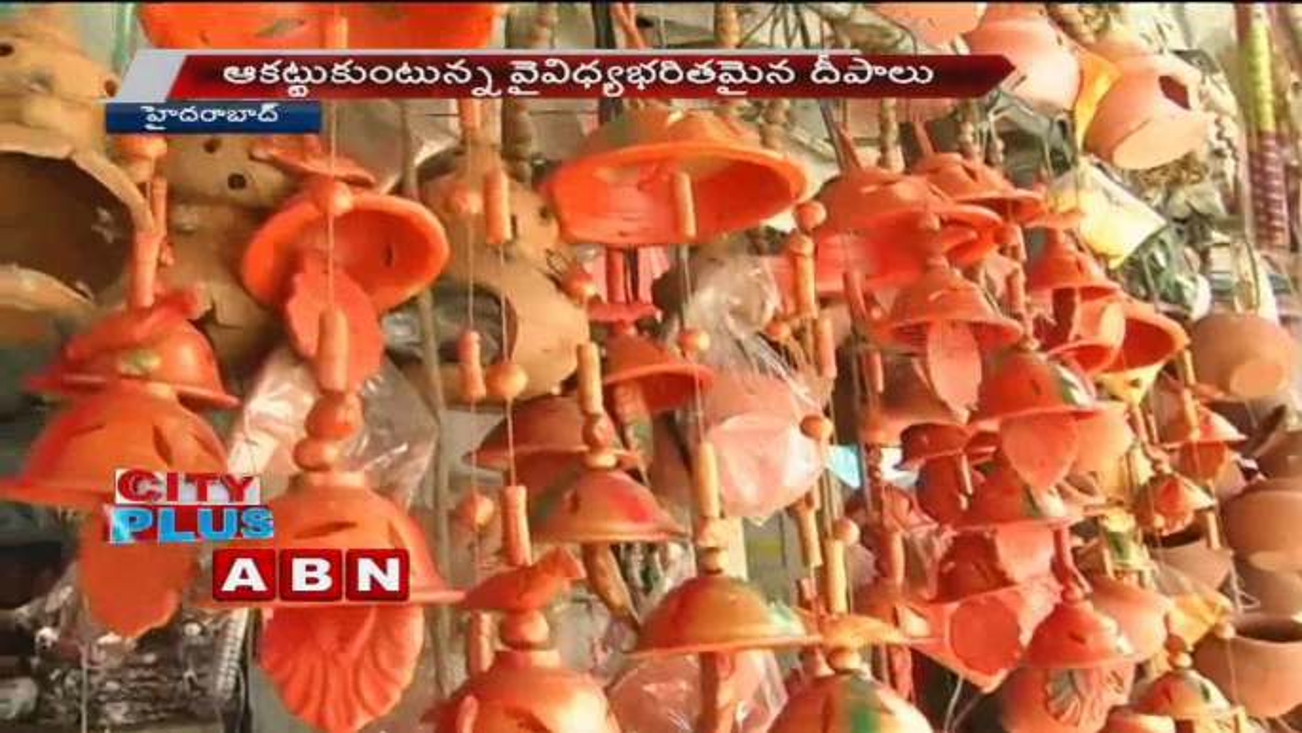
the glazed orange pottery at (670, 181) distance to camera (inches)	56.2
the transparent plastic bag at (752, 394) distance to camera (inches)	61.9
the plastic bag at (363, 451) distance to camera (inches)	56.3
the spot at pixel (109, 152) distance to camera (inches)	51.0
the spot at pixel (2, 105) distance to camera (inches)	50.6
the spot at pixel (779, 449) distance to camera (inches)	60.7
